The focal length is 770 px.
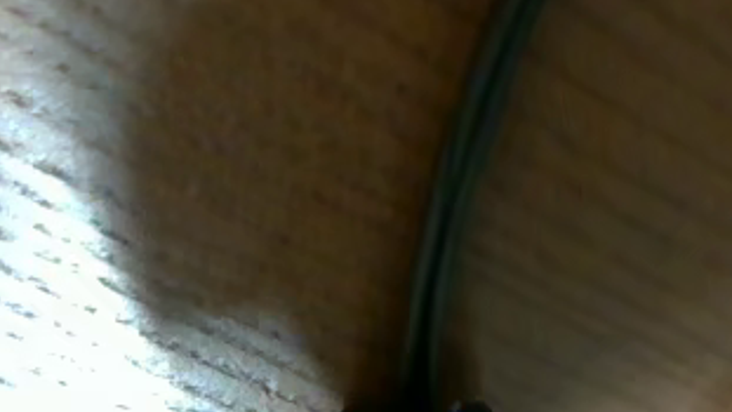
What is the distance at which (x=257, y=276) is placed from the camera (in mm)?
86

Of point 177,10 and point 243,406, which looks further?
point 243,406

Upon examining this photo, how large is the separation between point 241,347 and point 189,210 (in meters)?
0.018

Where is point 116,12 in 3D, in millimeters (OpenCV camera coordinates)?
(-23, -18, 73)

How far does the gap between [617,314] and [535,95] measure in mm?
31

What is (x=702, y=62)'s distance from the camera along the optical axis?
78 mm

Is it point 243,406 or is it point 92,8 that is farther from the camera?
point 243,406

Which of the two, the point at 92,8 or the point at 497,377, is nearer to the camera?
the point at 92,8

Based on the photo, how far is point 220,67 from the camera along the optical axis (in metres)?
0.076

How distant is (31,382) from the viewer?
9.0 centimetres

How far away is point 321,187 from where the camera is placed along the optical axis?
82 mm

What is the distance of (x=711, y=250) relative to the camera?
88 mm

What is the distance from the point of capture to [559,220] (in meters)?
0.085

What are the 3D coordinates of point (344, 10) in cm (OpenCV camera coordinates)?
(-0.2, -1.9, 7.4)

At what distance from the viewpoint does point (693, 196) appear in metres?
0.085

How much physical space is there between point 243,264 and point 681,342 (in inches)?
2.15

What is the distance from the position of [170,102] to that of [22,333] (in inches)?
1.26

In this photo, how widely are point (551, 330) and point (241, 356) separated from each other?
0.121 feet

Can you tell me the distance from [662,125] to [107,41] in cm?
5.8

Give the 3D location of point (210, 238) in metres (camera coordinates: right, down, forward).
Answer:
(-0.017, 0.003, 0.084)

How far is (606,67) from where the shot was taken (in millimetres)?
78
